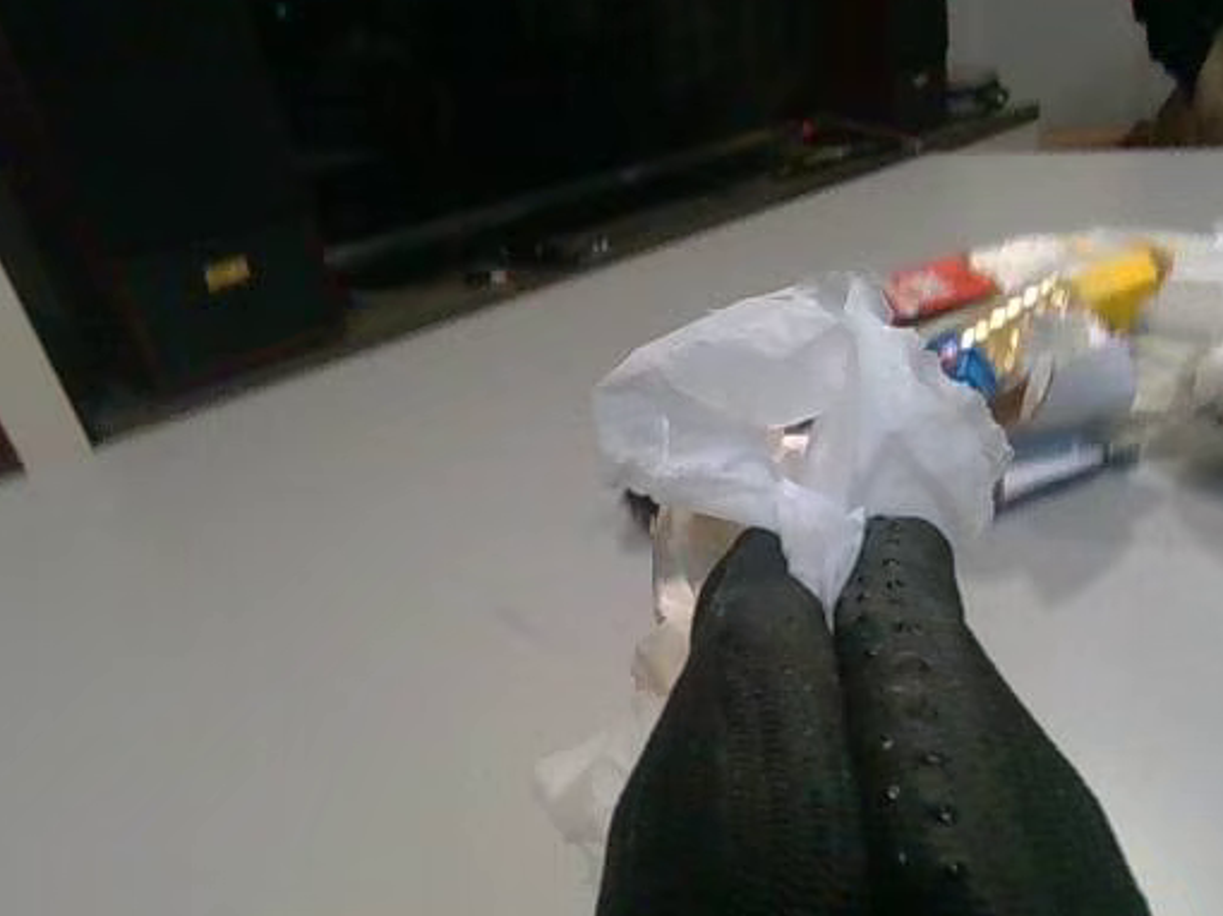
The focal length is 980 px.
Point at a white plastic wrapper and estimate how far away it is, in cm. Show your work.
Location: (691, 416)
Edge pixels: (681, 507), (942, 374)
Size in pixels = √((942 − 681)² + (507 − 374)²) = 293 px
Real size ≈ 3.1 cm
Depth = focal length × real size / size in pixels = 980 × 3.1 / 293 = 10.4 cm
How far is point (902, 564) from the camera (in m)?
0.089
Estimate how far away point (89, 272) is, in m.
1.008
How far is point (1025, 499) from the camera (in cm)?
38.8
